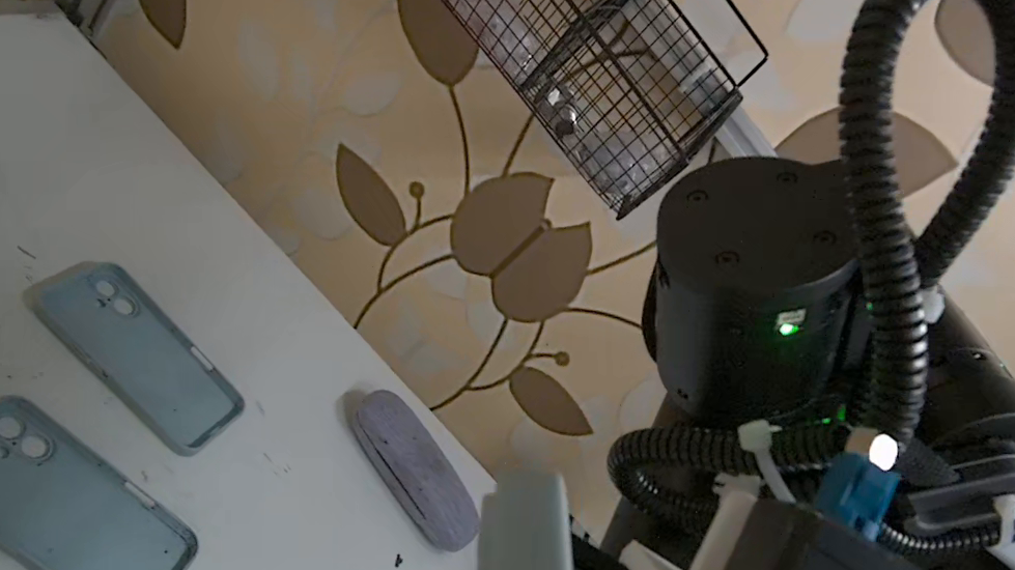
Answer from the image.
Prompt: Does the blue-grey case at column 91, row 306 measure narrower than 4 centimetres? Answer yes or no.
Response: no

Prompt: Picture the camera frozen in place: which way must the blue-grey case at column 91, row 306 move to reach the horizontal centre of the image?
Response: right

